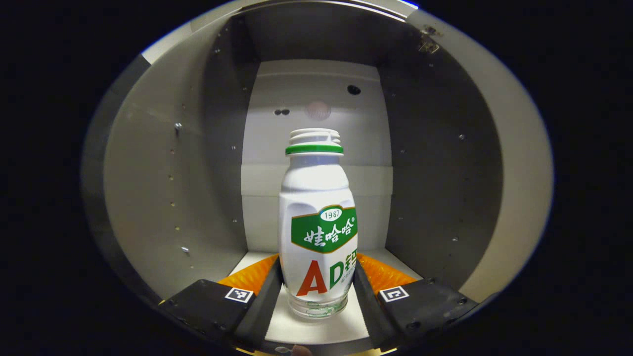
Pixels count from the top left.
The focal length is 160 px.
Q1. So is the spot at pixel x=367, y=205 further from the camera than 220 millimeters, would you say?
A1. Yes

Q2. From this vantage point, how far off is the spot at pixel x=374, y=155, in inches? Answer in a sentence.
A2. The spot at pixel x=374, y=155 lies at roughly 11.7 inches from the camera.

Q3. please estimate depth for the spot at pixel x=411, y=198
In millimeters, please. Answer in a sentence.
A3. In camera coordinates, the spot at pixel x=411, y=198 has a depth of 215 millimeters.

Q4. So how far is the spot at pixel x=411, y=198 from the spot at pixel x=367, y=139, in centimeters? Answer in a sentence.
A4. The segment joining the spot at pixel x=411, y=198 and the spot at pixel x=367, y=139 has a length of 15.7 centimeters.

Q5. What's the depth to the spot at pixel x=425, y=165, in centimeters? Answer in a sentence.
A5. In this image, the depth of the spot at pixel x=425, y=165 is roughly 18.0 centimeters.

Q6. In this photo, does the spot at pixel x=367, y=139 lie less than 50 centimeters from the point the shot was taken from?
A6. Yes

